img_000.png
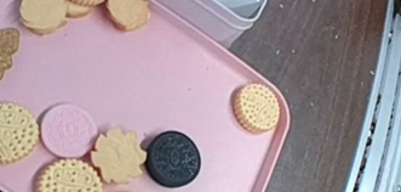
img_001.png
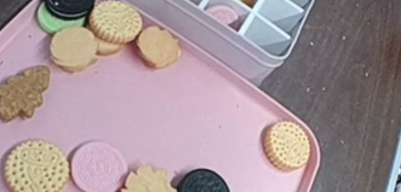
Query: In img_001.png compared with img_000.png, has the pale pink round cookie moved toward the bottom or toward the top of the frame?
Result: toward the bottom
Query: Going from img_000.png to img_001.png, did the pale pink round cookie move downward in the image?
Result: yes
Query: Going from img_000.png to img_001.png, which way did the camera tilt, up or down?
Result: up
